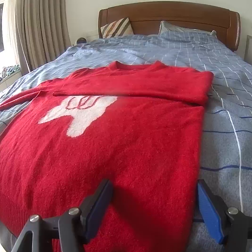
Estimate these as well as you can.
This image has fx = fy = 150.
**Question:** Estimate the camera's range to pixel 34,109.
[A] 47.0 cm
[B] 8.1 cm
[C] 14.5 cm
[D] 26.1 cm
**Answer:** [D]

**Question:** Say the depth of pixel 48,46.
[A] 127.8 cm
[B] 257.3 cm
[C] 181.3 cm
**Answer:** [C]

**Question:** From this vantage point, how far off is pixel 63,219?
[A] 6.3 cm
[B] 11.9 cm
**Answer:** [A]

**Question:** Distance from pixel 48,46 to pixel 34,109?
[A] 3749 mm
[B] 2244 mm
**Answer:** [B]

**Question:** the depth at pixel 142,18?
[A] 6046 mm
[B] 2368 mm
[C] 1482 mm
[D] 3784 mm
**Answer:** [C]

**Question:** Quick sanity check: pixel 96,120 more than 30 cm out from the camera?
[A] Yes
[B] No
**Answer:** [B]

